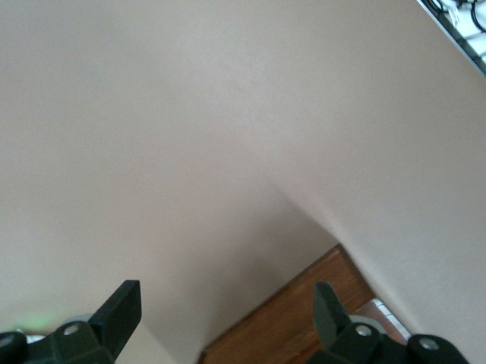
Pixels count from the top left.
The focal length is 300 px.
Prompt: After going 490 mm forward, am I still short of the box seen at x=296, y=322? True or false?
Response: false

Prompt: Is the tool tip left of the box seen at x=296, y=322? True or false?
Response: true

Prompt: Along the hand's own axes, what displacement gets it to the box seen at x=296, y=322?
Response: right 80 mm / down 147 mm / forward 225 mm

